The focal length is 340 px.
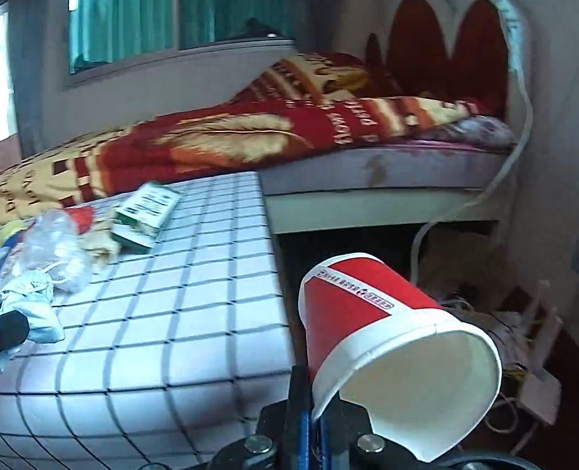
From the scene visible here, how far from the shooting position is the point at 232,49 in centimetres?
189.6

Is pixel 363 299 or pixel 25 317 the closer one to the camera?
pixel 363 299

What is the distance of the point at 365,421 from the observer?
0.084 metres

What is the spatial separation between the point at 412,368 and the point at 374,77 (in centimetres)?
152.4

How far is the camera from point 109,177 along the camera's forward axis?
669mm

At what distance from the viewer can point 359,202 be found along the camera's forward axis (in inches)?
31.73

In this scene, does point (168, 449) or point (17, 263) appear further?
point (17, 263)

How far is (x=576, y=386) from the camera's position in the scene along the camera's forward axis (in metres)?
0.558

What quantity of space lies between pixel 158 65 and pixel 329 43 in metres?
1.064

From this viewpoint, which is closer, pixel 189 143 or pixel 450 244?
pixel 189 143

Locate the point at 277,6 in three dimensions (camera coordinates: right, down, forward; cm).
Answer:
(-10.4, -156.1, 191.2)

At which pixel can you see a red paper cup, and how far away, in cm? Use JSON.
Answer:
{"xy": [388, 333], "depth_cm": 9.0}

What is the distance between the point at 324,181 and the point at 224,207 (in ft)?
1.113

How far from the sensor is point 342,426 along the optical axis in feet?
0.269

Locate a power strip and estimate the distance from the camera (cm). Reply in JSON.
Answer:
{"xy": [537, 383], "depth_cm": 55.7}

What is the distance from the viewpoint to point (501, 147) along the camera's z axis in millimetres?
768

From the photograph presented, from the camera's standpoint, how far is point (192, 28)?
1.861 metres

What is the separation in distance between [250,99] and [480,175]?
4.135 feet

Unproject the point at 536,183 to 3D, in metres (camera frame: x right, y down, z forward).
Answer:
(0.686, -0.176, 0.766)
